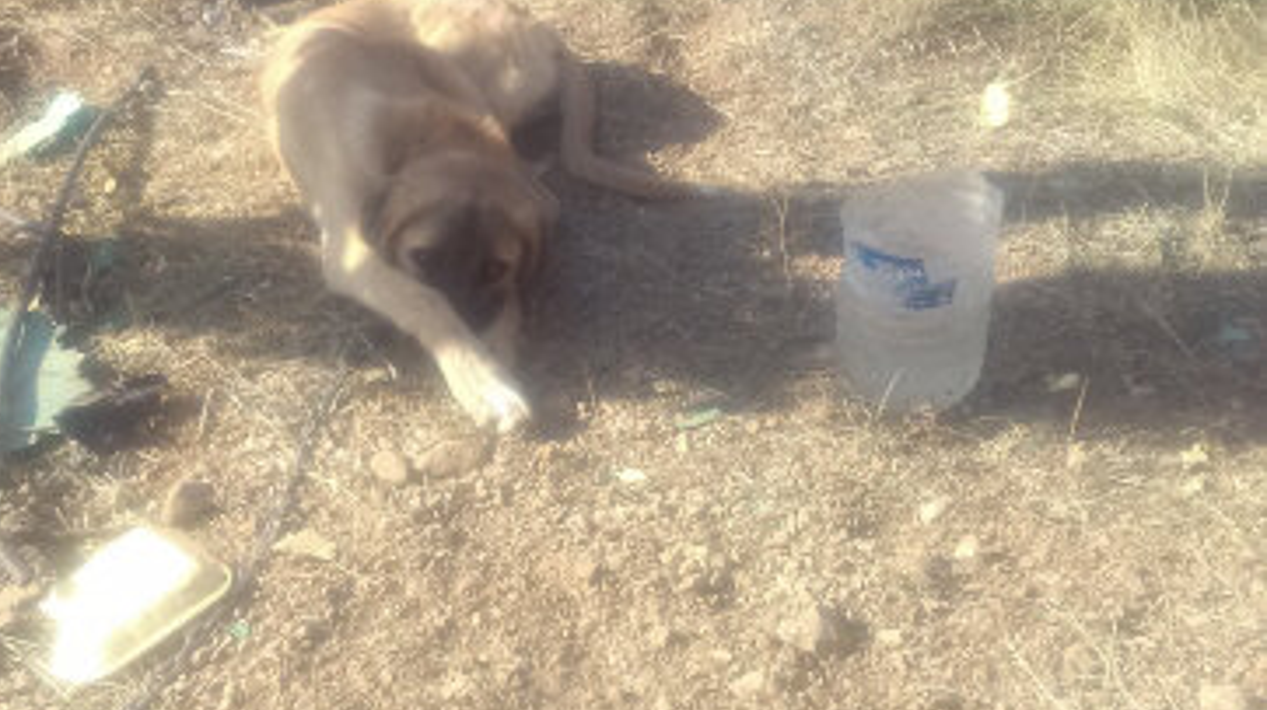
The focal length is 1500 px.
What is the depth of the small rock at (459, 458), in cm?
323.0
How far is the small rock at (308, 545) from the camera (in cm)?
300.6
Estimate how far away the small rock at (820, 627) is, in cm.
272.9
